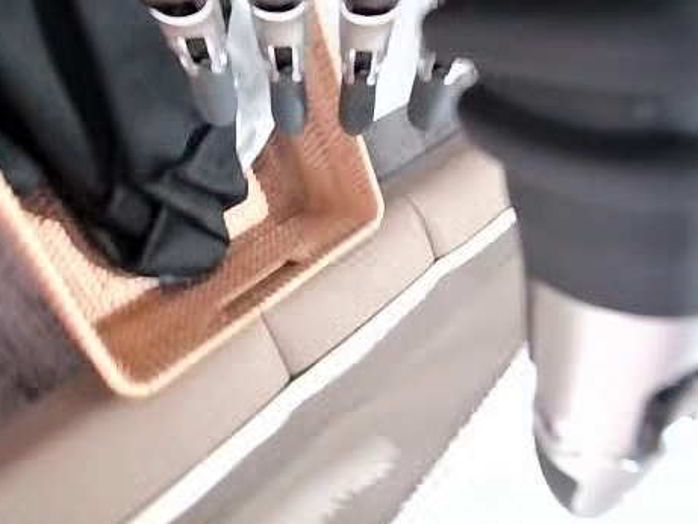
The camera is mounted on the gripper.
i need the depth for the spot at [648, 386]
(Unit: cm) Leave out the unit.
8.0

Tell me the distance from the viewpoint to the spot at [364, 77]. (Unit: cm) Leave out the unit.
15.7

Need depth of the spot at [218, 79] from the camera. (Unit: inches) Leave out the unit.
5.7

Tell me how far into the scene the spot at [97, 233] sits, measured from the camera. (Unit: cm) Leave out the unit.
38.9

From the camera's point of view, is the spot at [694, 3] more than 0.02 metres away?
yep

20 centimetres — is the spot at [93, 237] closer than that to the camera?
nope

